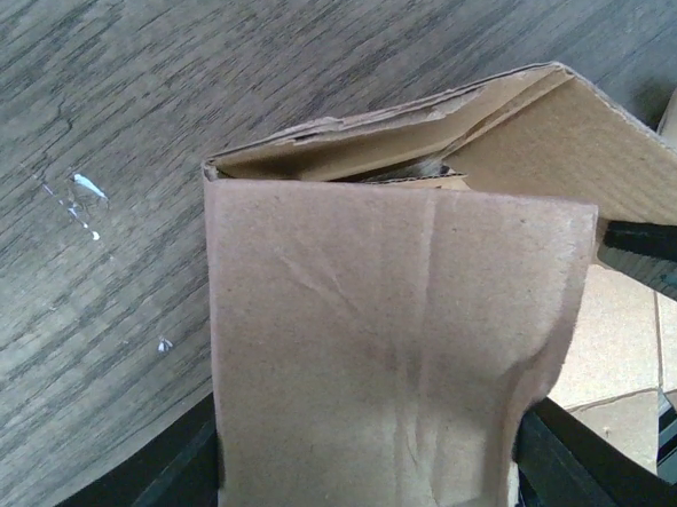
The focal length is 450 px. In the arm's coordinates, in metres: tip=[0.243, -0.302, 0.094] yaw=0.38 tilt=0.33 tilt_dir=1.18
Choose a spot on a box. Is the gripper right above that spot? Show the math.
Box: at (393, 317)
Where the gripper would land: (374, 399)
Error right in the picture ≈ -0.002 m
Error up in the picture ≈ 0.027 m
Picture right, in the arm's axes = (cos(yaw), sin(yaw)) = (cos(0.38), sin(0.38)) = (0.929, 0.371)
Picture up, in the arm's axes = (-sin(yaw), cos(yaw)) = (-0.371, 0.929)
Move = error right * picture right + error up * picture up = -0.002 * (0.929, 0.371) + 0.027 * (-0.371, 0.929) = (-0.012, 0.024) m
New position = tip + move = (0.243, -0.302) + (-0.012, 0.024) = (0.231, -0.278) m
Length of the move = sqrt((-0.012)^2 + 0.024^2) = 0.027 m
Lined up (within 0.02 m)? 0.027 >= 0.02, so no
